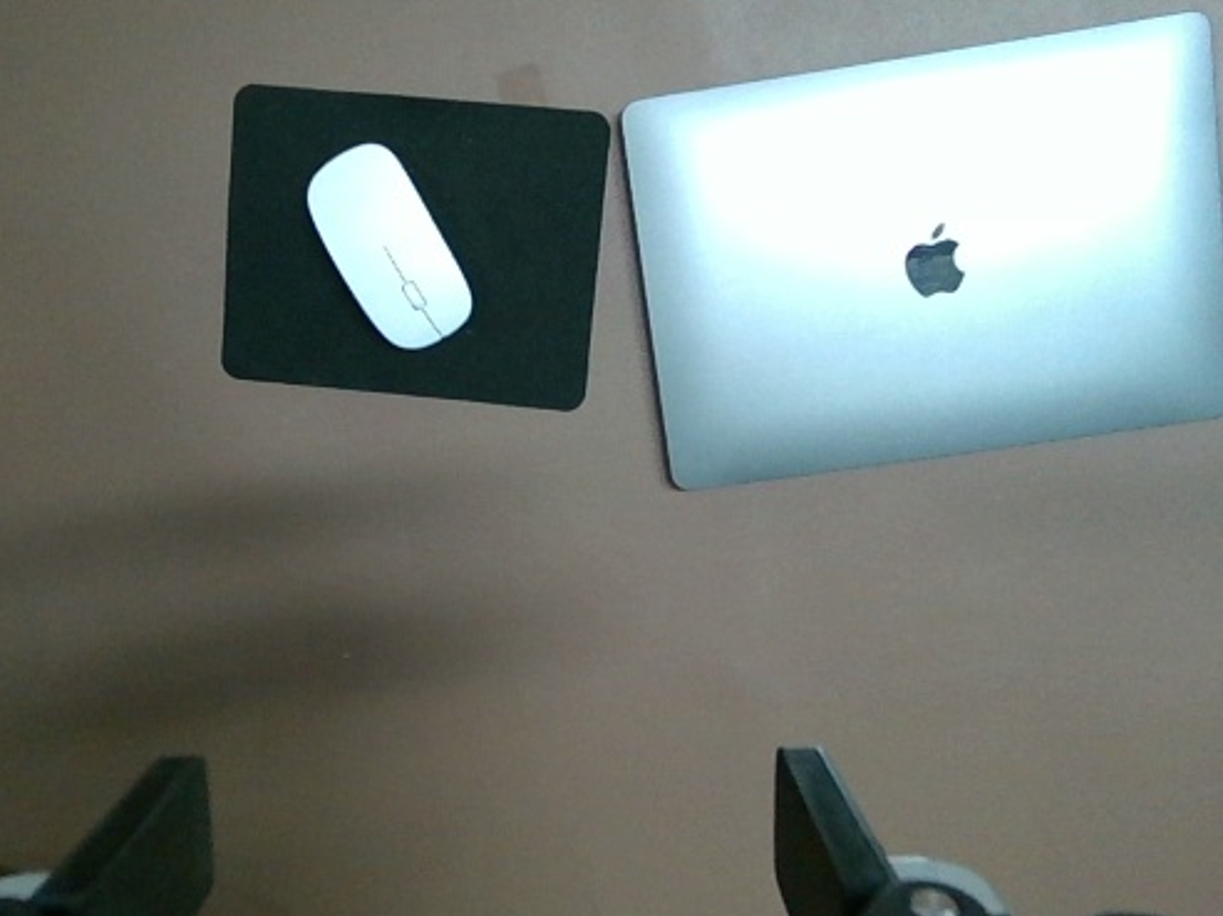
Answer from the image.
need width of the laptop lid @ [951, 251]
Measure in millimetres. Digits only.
210
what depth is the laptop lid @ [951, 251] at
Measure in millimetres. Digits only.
507
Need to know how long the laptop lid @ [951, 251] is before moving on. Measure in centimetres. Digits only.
30.3
